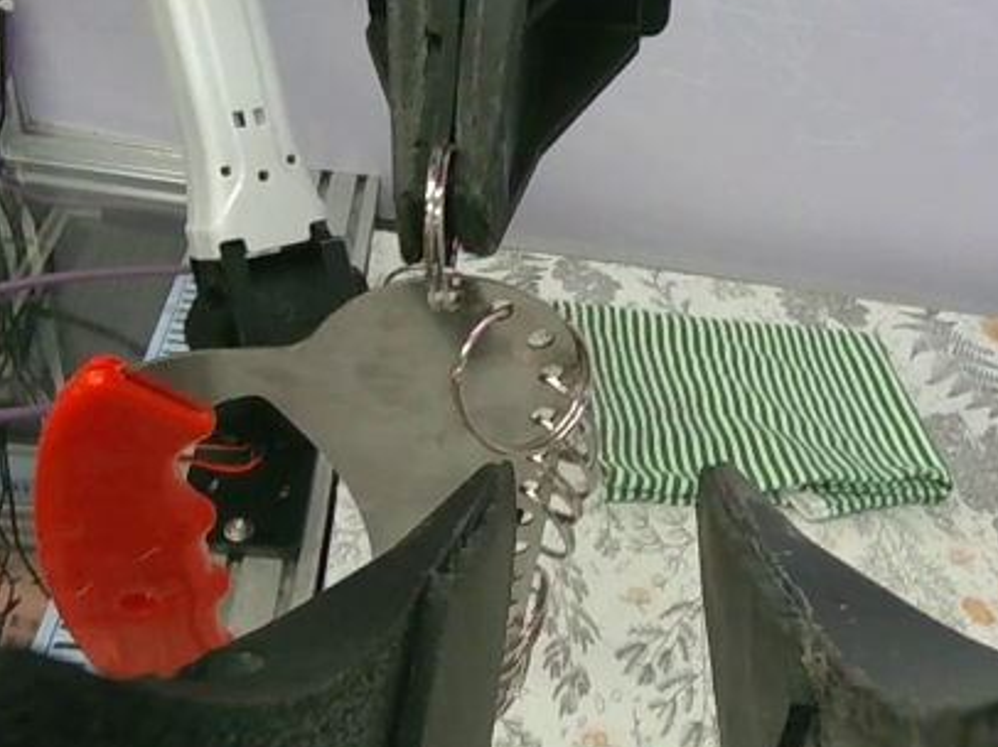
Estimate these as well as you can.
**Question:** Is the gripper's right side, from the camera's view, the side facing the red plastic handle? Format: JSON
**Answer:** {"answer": "no"}

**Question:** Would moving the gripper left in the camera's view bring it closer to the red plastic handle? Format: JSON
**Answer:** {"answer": "yes"}

